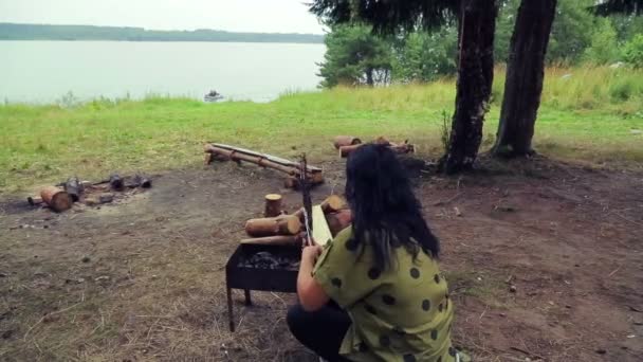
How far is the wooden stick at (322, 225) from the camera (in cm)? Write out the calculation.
Edges: (312, 206), (326, 244)
Real size ~ 21.8 cm
Size in pixels = sqrt((326 - 312)**2 + (244 - 206)**2) = 40 px
Focal length ~ 510 px
Distance = focal length * real size / size in pixels = 510 * 21.8 / 40 = 277.9 cm
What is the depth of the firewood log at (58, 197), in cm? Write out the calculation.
Edges: (41, 199), (72, 199)
Real size ~ 28.6 cm
Size in pixels = 72 - 41 = 31 px
Distance = focal length * real size / size in pixels = 510 * 28.6 / 31 = 470.5 cm
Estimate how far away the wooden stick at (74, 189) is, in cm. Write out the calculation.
Edges: (65, 181), (79, 200)
Real size ~ 23.1 cm
Size in pixels = sqrt((79 - 65)**2 + (200 - 181)**2) = 24 px
Distance = focal length * real size / size in pixels = 510 * 23.1 / 24 = 490.9 cm
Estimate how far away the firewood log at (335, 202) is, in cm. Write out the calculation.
Edges: (322, 208), (345, 199)
Real size ~ 15.2 cm
Size in pixels = sqrt((345 - 322)**2 + (208 - 199)**2) = 25 px
Distance = focal length * real size / size in pixels = 510 * 15.2 / 25 = 310.1 cm
